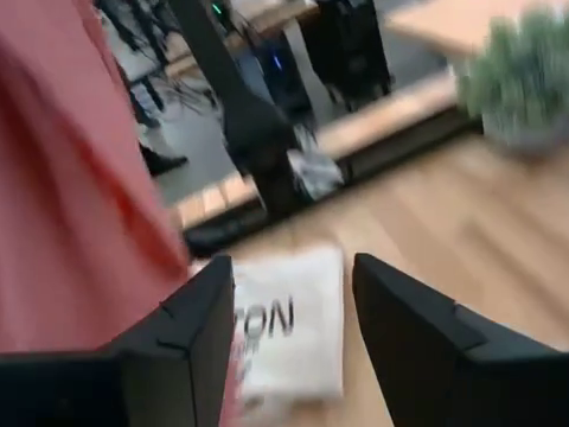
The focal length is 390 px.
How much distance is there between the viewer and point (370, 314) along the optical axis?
94mm

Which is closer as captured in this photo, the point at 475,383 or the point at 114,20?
the point at 475,383

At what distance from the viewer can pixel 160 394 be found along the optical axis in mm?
46

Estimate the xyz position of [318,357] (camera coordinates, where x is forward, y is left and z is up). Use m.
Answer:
(0.340, -0.029, -0.127)

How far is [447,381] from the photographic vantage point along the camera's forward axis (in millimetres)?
65

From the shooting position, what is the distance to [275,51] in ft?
6.911

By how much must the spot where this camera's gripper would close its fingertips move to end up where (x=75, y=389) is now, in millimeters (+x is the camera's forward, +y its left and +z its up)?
(-76, 23, 2)

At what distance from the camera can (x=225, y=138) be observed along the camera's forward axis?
0.460m

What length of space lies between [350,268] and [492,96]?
24.0 centimetres

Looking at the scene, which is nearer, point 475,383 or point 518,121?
point 475,383

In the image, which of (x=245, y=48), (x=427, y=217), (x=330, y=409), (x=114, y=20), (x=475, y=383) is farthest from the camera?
(x=114, y=20)

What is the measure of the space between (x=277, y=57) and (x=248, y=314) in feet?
6.513

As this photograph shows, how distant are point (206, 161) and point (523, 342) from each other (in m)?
2.509

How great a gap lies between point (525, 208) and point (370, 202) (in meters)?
0.169

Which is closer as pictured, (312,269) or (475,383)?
(475,383)

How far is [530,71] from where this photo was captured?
1.294 feet

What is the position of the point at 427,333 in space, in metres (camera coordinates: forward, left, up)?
(0.071, -0.026, -0.022)

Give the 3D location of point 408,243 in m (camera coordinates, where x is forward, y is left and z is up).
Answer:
(0.435, -0.137, -0.033)

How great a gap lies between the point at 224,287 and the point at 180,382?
0.030 m

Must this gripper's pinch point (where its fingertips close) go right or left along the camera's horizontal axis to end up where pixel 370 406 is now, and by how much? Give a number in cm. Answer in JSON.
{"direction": "right", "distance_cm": 6.7}

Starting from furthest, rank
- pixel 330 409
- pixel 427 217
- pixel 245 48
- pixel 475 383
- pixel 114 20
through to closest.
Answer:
pixel 114 20 > pixel 245 48 > pixel 427 217 > pixel 330 409 > pixel 475 383

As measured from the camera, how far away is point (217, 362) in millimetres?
80

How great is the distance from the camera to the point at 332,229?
1.624 ft

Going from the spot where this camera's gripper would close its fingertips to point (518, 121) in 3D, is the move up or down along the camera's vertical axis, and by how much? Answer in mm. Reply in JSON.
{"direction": "up", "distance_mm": 114}

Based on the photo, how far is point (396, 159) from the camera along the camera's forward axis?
1.764ft

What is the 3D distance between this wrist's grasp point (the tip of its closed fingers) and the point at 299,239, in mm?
394

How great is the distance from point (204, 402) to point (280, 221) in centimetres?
46.8
